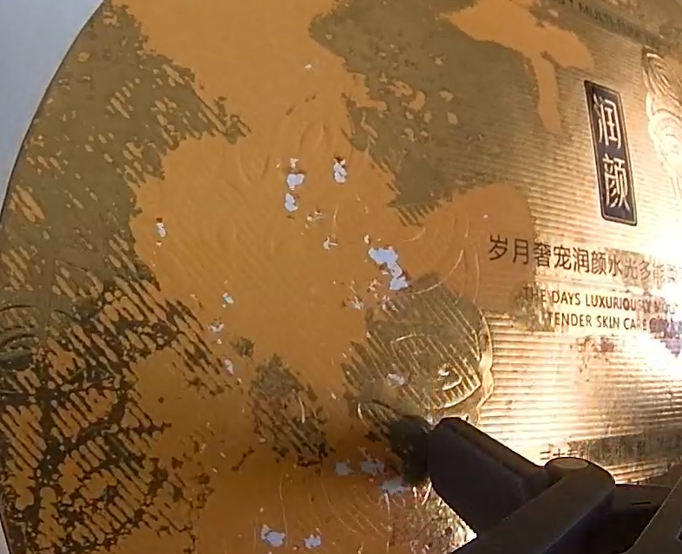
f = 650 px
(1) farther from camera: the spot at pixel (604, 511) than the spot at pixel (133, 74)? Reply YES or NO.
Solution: NO
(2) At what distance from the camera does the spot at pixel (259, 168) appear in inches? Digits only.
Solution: 5.3
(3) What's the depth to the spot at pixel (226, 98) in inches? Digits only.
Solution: 5.2
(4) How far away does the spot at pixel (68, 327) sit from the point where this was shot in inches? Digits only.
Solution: 4.6
